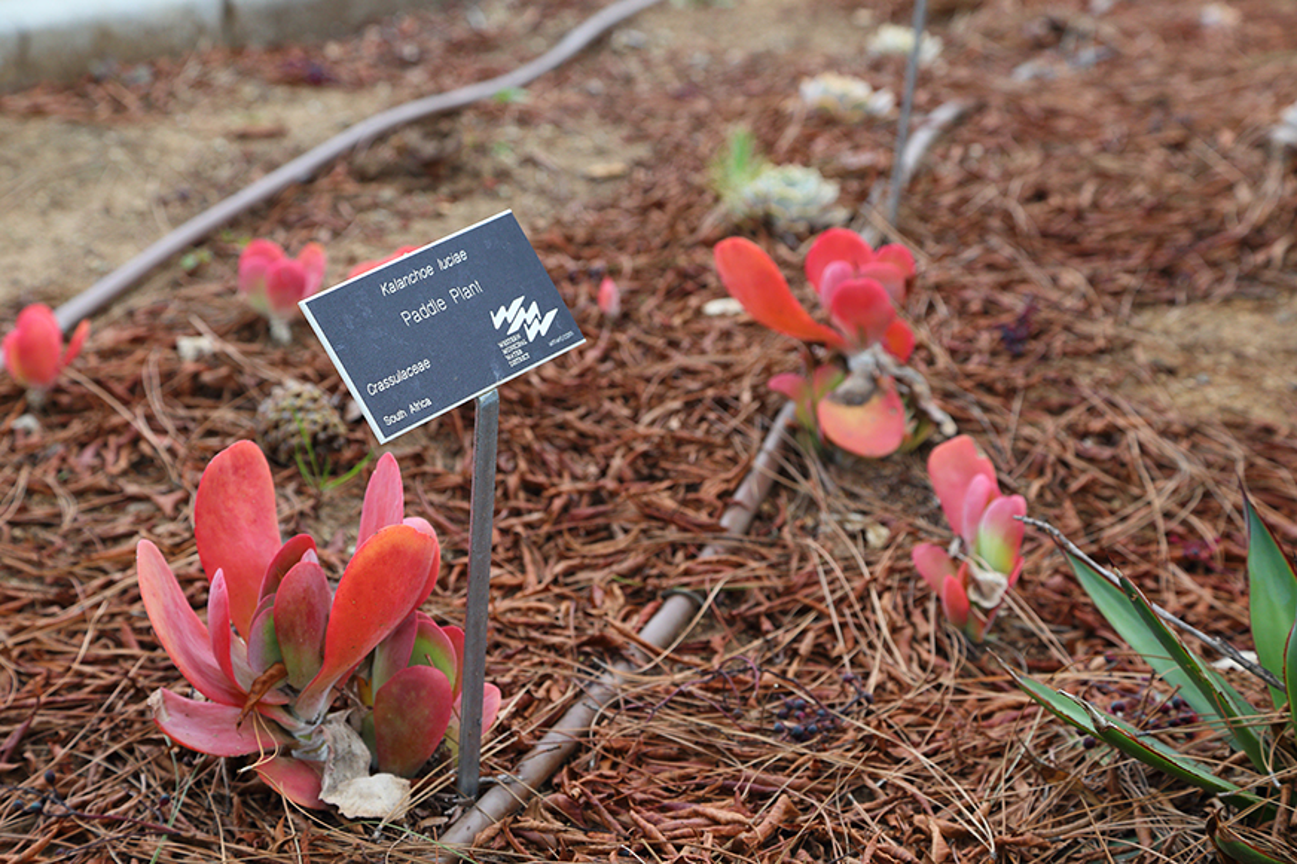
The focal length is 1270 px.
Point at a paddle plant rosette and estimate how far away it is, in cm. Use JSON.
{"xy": [310, 644], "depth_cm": 74.5}
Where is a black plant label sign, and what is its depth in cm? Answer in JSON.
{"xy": [443, 324], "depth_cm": 69.8}
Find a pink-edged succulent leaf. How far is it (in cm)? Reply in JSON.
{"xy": [237, 525], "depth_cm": 78.3}
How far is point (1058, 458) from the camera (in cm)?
119.4
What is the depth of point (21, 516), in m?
1.062
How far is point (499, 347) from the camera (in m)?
0.713
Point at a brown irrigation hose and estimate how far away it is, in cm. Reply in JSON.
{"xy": [612, 678], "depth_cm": 91.2}
